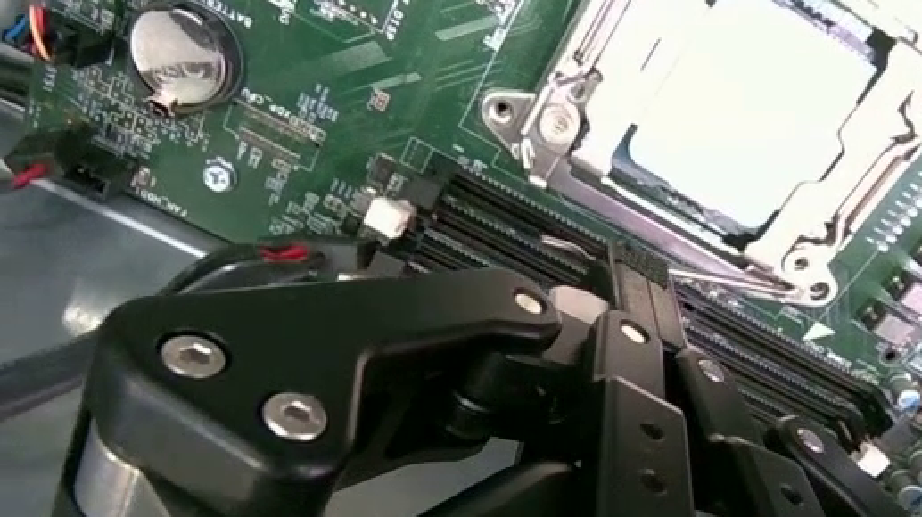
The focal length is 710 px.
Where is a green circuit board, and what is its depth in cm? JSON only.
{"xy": [353, 88], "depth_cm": 16.0}
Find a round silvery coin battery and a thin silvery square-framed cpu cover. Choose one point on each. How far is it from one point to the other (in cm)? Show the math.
Round silvery coin battery: pixel (181, 57), depth ≈ 15.0 cm
Thin silvery square-framed cpu cover: pixel (592, 36), depth ≈ 14.8 cm
Difference in the image plane ≈ 8.8 cm
Depth difference = 15.0 − 14.8 = 0.2 cm
Straight-line distance = √(difference in the image plane² + depth difference²) = √(8.8² + 0.2²) = 8.8 cm
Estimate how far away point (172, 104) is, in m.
0.154
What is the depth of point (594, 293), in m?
0.153
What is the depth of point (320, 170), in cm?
16.9
